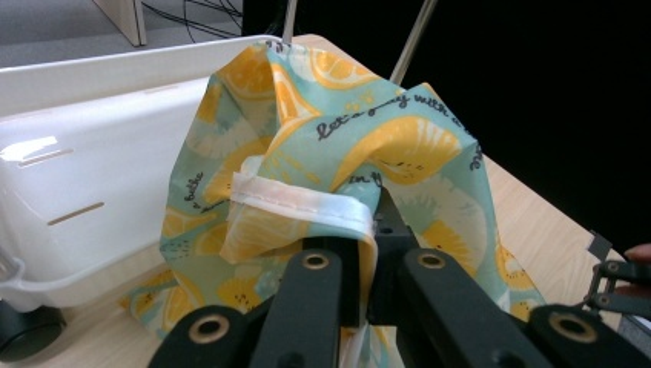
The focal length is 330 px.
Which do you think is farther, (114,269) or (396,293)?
(114,269)

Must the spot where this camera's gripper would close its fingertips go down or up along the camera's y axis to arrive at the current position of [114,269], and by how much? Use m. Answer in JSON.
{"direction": "down", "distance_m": 0.042}

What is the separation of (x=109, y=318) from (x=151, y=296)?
0.118 feet

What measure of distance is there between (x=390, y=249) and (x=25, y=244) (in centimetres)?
25.0

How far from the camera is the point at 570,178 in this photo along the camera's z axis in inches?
30.65

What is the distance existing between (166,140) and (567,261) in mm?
458

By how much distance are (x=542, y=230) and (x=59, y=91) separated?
0.540 meters

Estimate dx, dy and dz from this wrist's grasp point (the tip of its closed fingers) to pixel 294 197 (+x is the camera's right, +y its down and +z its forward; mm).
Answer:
(-18, -4, -29)

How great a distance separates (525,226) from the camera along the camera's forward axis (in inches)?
16.17

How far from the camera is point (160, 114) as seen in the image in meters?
0.331

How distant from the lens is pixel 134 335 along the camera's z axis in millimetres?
230

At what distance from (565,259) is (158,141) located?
462 millimetres

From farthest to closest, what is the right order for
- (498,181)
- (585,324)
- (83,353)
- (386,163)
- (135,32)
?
(135,32), (498,181), (83,353), (386,163), (585,324)

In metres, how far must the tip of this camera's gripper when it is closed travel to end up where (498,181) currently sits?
0.415

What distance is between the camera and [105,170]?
268 millimetres

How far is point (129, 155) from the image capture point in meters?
0.285

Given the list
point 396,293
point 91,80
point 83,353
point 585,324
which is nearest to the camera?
point 585,324

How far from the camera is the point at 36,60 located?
1.327 meters

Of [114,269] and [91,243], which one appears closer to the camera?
[114,269]

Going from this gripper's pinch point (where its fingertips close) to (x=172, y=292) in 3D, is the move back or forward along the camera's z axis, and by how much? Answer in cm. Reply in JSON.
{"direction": "forward", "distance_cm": 11.4}

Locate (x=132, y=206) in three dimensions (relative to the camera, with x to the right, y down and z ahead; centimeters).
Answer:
(-14.8, 1.7, 25.4)

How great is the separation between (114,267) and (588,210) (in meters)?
0.948

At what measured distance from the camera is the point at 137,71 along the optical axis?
33.3cm

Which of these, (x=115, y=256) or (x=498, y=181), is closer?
(x=115, y=256)

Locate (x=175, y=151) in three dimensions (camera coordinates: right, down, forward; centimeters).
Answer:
(-13.7, -3.1, 30.3)

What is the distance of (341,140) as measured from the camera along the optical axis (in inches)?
3.67

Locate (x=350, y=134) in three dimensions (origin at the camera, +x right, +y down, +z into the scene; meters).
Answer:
(0.007, -0.014, 0.094)
